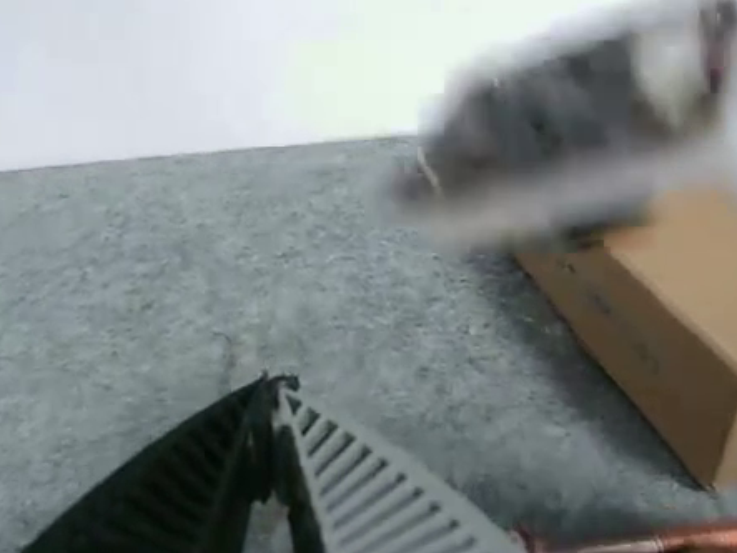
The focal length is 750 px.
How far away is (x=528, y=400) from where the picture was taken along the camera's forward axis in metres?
0.27

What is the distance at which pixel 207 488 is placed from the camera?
0.332 ft

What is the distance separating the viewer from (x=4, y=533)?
23.9cm

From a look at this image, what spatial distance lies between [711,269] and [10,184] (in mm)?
369

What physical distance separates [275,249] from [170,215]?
0.07 metres

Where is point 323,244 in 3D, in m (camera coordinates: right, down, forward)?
(-0.022, -0.016, 0.360)

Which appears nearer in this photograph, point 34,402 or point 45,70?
point 34,402

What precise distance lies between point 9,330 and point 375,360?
16.4 cm

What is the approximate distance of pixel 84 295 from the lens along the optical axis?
34.0 centimetres

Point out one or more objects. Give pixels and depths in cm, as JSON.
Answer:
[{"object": "bolt", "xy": [644, 545], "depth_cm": 21.7}]

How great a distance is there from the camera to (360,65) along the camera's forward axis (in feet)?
1.38

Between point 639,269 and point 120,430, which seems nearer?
point 639,269

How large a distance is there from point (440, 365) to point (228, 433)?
18.1 centimetres

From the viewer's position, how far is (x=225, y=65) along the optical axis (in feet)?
1.37

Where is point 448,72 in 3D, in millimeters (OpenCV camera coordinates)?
(44, -114, 427)

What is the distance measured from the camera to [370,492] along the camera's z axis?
102 millimetres

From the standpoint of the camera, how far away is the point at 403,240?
1.174ft

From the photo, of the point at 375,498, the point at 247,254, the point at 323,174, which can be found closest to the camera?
the point at 375,498
